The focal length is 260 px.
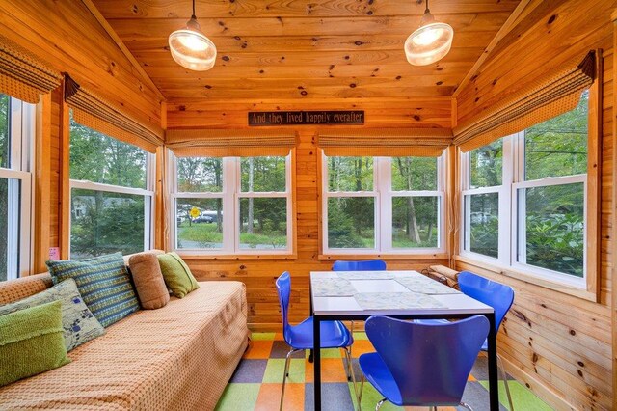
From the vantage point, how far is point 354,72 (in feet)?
8.59

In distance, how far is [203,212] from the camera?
3.05 m

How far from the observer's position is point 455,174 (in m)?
2.93

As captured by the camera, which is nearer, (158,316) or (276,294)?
(158,316)

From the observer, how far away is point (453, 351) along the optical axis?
1.06m

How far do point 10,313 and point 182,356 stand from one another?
0.77 m

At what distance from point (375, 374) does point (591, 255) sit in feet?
4.82

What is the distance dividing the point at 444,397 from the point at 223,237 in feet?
8.27

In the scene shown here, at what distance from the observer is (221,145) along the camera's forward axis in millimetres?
2875

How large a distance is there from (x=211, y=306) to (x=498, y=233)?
2558mm

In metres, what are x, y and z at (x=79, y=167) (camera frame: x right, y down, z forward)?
(-1.75, -0.29, 1.97)

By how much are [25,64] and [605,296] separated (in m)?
3.50

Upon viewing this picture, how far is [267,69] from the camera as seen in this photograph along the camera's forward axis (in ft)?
8.43

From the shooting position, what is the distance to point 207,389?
1564 mm

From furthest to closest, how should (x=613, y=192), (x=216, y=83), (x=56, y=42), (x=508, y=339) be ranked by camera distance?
(x=216, y=83) > (x=508, y=339) > (x=56, y=42) > (x=613, y=192)

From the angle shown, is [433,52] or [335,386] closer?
[433,52]

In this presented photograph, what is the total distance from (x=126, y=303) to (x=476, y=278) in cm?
245

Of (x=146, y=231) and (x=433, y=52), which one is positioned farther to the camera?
(x=146, y=231)

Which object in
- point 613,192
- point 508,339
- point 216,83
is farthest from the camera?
point 216,83

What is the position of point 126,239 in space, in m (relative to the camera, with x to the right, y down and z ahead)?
(-1.77, 0.33, 2.51)

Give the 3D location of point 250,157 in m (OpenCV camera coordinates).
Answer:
(-0.69, -0.56, 3.04)

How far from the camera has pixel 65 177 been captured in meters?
1.80

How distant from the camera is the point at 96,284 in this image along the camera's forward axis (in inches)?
65.1
